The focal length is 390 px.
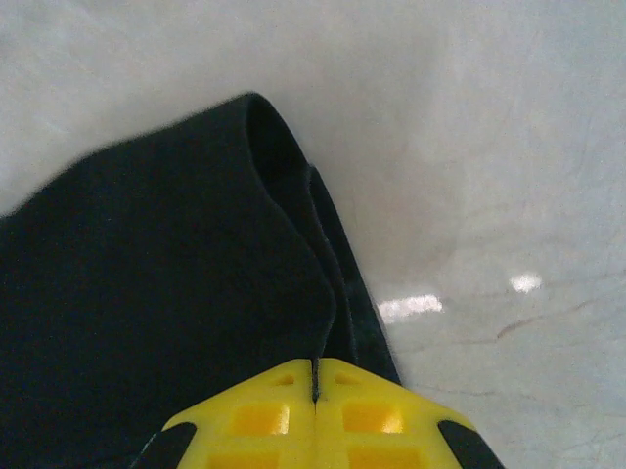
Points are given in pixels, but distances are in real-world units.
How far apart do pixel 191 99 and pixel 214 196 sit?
28 millimetres

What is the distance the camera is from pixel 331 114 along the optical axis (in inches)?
4.02

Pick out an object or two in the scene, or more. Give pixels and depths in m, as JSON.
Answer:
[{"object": "t-shirt", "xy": [148, 294], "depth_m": 0.125}]

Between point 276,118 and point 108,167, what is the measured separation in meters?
0.05

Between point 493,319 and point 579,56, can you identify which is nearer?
point 579,56

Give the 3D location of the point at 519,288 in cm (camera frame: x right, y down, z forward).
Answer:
(6.2, 1.5, 11.1)

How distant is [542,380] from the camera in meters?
0.12

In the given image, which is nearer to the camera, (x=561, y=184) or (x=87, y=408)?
(x=561, y=184)

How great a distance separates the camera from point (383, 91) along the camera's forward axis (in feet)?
0.32

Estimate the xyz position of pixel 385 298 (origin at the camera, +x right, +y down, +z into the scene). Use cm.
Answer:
(2.4, 1.9, 11.9)

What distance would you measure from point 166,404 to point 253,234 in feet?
0.23

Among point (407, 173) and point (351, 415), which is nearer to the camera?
point (351, 415)

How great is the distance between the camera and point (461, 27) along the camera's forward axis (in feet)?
0.30

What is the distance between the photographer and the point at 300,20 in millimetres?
95

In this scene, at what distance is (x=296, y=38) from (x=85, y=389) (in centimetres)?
13.7

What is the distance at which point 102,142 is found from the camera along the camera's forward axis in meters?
0.12

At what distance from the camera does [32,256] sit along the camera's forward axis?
0.13 m

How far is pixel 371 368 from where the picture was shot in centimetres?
12.1
